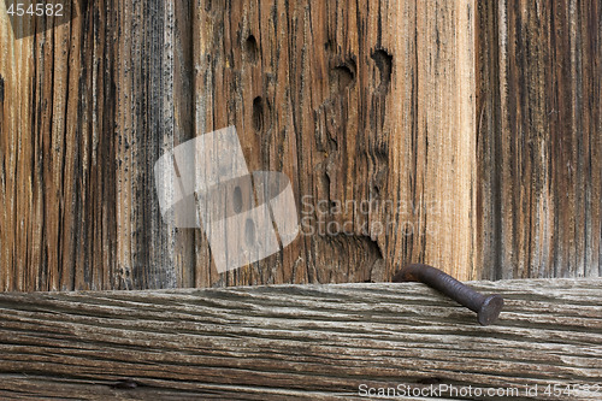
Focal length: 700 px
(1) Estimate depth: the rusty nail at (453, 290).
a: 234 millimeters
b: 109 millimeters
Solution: a
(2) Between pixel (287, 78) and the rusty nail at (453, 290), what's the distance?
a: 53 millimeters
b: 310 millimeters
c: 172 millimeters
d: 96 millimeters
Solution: d
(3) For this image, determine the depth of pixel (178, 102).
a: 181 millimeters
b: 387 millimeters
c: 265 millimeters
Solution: c
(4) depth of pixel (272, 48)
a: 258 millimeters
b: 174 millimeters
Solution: a
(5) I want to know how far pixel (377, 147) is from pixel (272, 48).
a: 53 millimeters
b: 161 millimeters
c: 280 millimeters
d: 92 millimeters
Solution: a
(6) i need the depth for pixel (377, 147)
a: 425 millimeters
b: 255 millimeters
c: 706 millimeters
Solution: b
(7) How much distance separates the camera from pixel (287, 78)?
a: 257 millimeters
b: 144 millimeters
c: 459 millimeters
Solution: a
